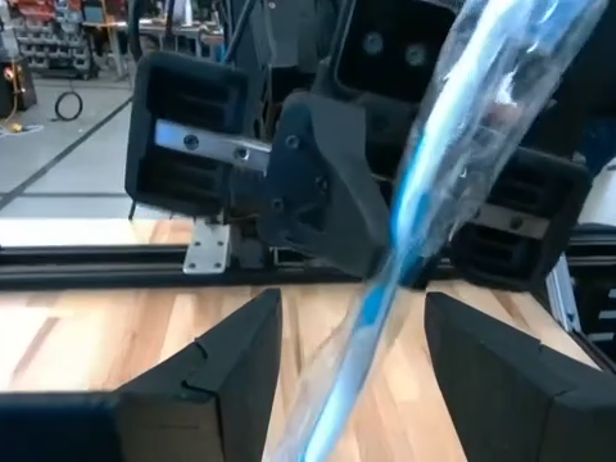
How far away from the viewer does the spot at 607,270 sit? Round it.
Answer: 58cm
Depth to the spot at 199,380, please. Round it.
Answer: 6cm
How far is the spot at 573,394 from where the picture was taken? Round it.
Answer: 6cm
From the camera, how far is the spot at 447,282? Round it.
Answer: 57cm
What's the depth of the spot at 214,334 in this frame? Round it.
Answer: 8cm
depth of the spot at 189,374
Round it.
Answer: 6cm
